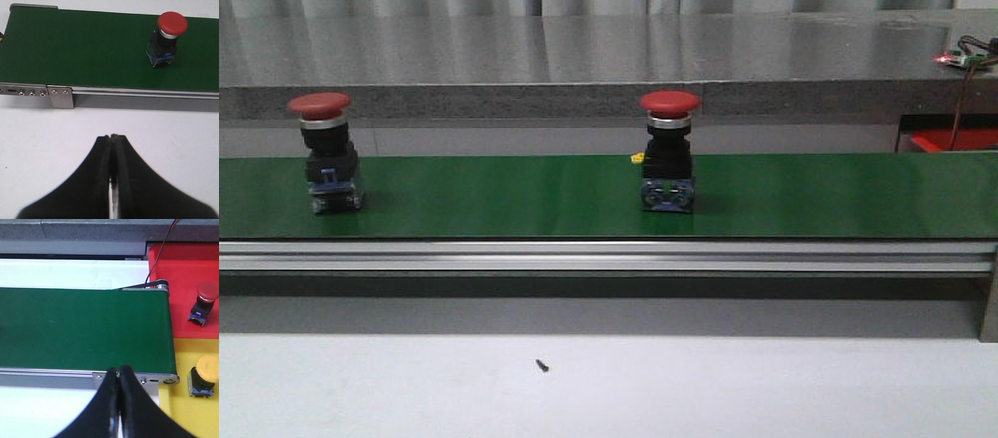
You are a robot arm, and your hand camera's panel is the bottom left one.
closer to camera (the red button seen at (205, 303) vs pixel (135, 408))	pixel (135, 408)
closer to camera (pixel (81, 377) vs pixel (31, 243))	pixel (81, 377)
closer to camera (pixel (155, 279) vs pixel (3, 309))	pixel (3, 309)
pixel (216, 352) z-depth	37.3cm
pixel (75, 338) camera distance	32.9cm
dist pixel (3, 309) to the red button seen at (205, 303)	32.6cm
